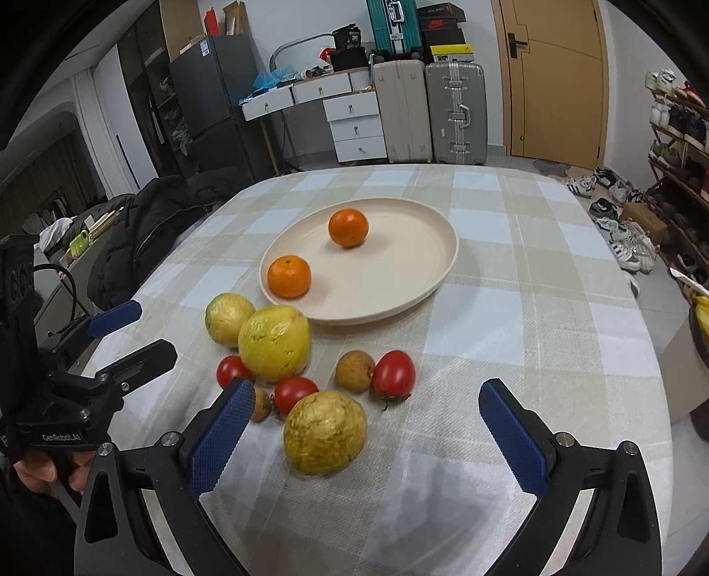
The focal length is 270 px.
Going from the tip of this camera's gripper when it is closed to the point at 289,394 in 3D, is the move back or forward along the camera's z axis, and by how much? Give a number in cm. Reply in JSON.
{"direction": "forward", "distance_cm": 3.5}

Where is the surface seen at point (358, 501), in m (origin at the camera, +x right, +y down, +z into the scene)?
(-0.005, 0.117, 0.134)

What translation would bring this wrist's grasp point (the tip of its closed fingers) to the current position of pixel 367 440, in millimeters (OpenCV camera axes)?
(-1, 50, 33)

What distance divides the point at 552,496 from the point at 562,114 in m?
3.473

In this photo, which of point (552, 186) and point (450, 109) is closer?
point (552, 186)

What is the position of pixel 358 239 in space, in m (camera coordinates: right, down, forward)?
(-0.010, -0.075, 0.299)

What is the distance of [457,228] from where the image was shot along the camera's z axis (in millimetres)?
309

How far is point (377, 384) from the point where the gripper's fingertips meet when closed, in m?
0.043

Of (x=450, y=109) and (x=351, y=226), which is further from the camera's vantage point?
(x=450, y=109)

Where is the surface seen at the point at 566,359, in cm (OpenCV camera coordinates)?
(15.6, 4.1, 16.8)

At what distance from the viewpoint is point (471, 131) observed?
5.363 feet

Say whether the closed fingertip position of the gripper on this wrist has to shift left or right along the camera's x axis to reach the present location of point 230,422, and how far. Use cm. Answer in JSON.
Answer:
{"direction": "left", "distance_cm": 5.0}

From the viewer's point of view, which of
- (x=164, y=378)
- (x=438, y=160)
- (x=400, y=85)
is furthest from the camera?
(x=438, y=160)

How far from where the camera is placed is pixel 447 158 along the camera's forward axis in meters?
1.859

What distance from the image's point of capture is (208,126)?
6.606ft

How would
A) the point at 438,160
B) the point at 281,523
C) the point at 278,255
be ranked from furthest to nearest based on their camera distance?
the point at 438,160 > the point at 278,255 > the point at 281,523

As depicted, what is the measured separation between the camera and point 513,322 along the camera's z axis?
0.667ft

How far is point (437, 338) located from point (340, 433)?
0.364 ft

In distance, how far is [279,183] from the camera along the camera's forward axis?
22.32 inches

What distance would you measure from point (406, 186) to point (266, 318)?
34.6cm

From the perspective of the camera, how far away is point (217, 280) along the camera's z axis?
325 mm

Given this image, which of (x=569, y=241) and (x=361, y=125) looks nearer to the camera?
(x=569, y=241)

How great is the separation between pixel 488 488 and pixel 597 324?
17.2cm

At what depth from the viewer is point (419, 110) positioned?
1.620 m

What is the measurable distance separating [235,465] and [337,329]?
0.141 m

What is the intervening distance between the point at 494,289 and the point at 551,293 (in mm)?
59

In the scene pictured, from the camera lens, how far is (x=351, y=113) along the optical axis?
5.699 ft
